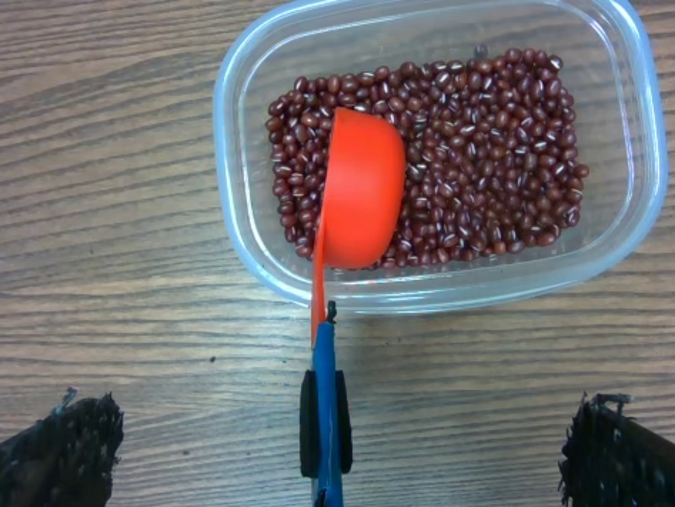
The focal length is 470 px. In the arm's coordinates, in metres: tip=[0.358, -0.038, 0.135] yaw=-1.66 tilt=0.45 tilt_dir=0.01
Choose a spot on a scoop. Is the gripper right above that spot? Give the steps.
Scoop: pixel (367, 157)
Where the gripper would land: (353, 389)
Error right in the image ≈ 0.003 m
Error up in the image ≈ 0.071 m
Image right, in the arm's axes = (cos(yaw), sin(yaw)) = (cos(-1.66), sin(-1.66)) = (-0.089, -0.996)
Image up, in the arm's axes = (-sin(yaw), cos(yaw)) = (0.996, -0.089)
Move = error right · image right + error up · image up = 0.003 · (-0.089, -0.996) + 0.071 · (0.996, -0.089) = (0.070, -0.009) m
New position = tip + move = (0.358, -0.038) + (0.070, -0.009) = (0.428, -0.047) m
Distance to move = √(0.070² + (-0.009)²) = 0.071 m
Lined up (within 0.02 m)? 0.071 ≥ 0.02, so no
